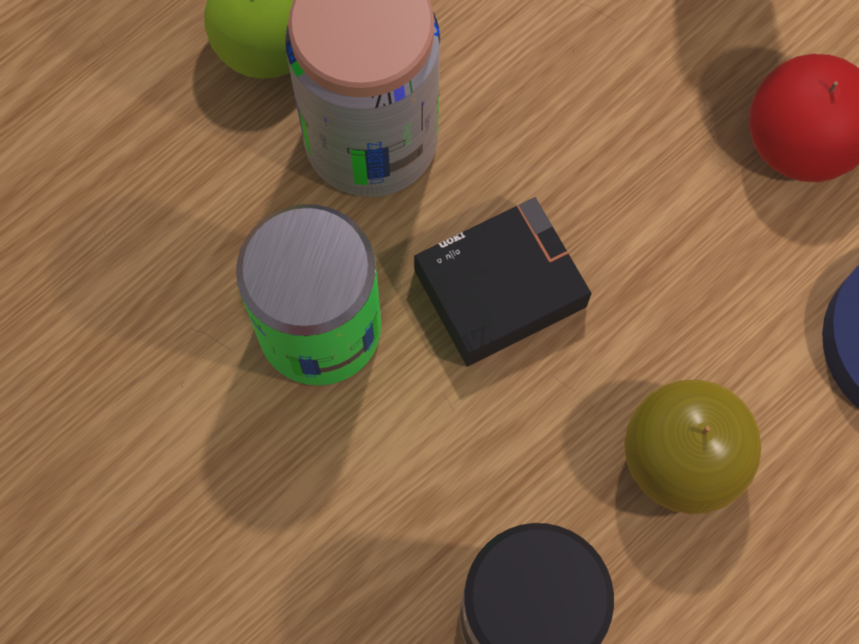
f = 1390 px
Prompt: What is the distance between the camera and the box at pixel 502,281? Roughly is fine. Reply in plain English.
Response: About 82 cm from the camera.

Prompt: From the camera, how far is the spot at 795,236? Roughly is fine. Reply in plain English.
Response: About 86 cm from the camera.

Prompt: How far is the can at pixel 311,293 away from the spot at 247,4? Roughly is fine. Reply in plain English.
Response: approx 21 cm

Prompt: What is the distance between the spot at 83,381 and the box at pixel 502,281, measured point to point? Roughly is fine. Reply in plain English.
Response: approx 26 cm

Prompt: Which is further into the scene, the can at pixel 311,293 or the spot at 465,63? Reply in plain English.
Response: The spot at 465,63, it's more distant.

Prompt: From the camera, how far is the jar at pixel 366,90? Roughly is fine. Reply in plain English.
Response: The camera is 73 cm from the jar at pixel 366,90.

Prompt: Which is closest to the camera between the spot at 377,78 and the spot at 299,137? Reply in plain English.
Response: Closer: the spot at 377,78

